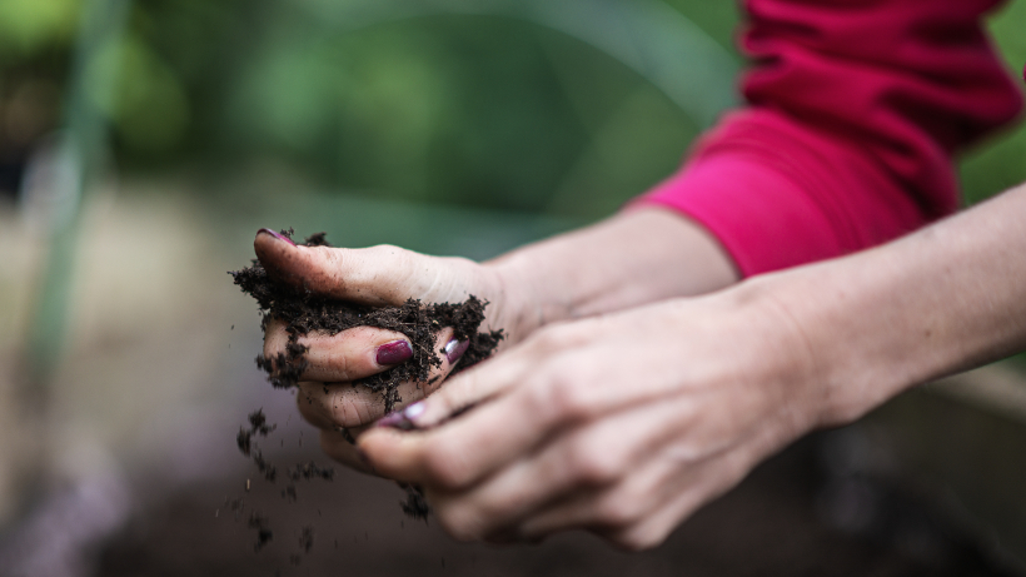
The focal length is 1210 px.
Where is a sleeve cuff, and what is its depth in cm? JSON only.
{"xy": [785, 194], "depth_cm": 43.1}
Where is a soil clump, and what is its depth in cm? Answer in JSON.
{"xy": [362, 316], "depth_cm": 35.0}
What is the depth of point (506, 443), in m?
0.281
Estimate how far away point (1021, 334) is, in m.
0.313
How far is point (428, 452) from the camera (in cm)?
28.6
